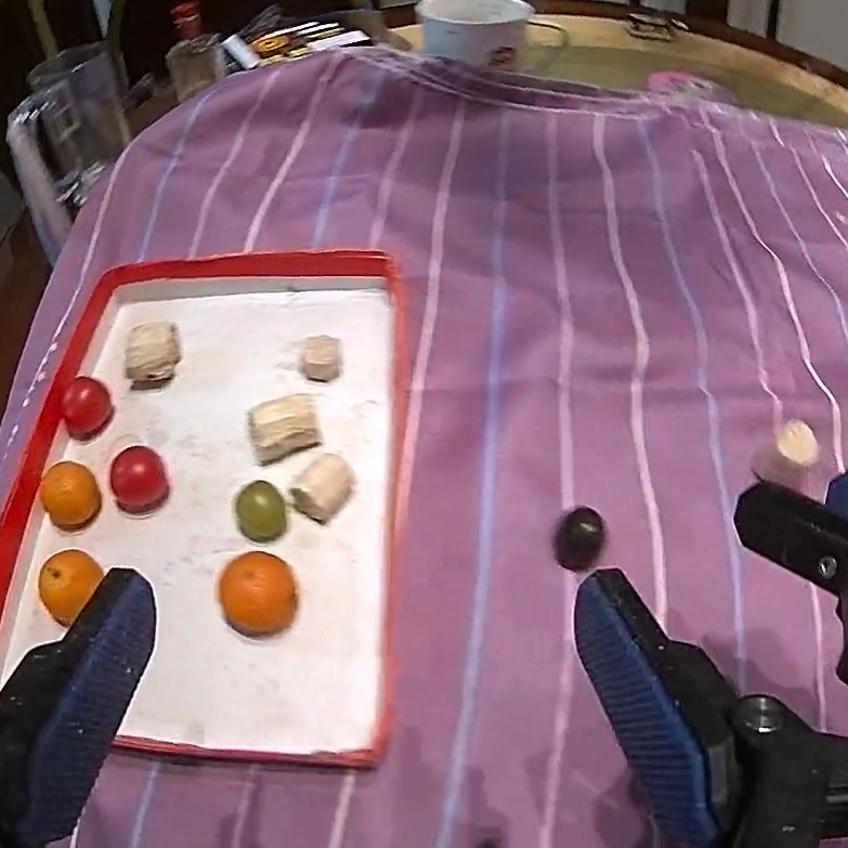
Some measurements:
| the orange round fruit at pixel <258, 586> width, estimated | 1.4in |
